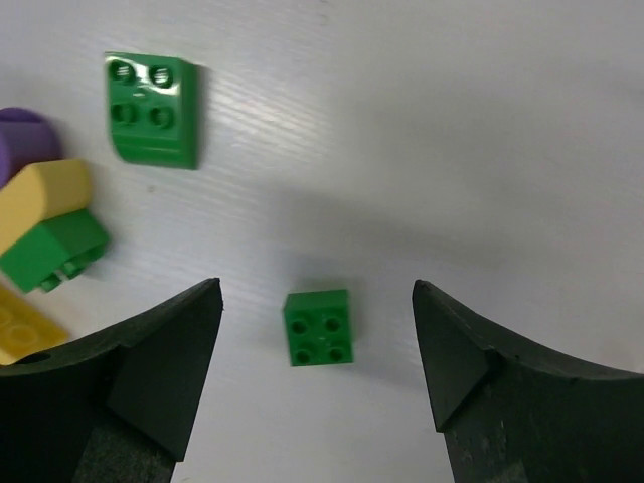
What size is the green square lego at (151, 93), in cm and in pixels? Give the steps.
Physical size ≈ 4.5 cm
Edge pixels: (151, 55), (151, 164)
Apparent size = 164 - 55 = 109 px
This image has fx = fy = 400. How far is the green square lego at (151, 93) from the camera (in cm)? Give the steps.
Distance = focal length · physical size / apparent size = 400 · 4.5 / 109 = 16.5 cm
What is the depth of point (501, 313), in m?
0.203
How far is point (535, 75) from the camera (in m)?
0.173
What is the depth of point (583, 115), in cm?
17.7
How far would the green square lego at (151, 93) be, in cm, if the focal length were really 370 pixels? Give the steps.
Distance = focal length · physical size / apparent size = 370 · 4.5 / 109 = 15.3 cm
